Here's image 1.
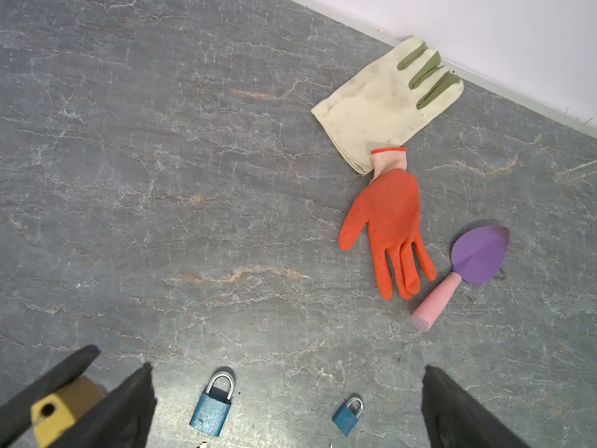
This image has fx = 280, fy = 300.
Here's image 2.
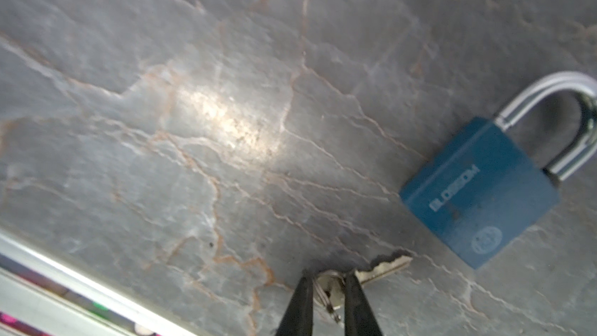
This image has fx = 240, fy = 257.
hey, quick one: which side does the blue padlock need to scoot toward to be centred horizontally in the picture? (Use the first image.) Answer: right
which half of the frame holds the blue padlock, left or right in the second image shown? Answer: right
